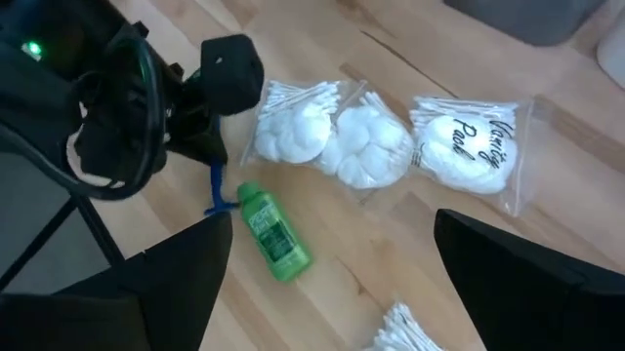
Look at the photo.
Lateral shift needed to align the end effector with the small green bottle? Answer in centimetres. Use signs: + is left.
+3.7
In the wrist camera, up or down from the end effector centerline, how far is the small green bottle? Answer in centimetres. Positive means up.
-10.1
Estimate how much forward motion is left before the fingertips draw level with the small green bottle. Answer in centimetres.
14.5
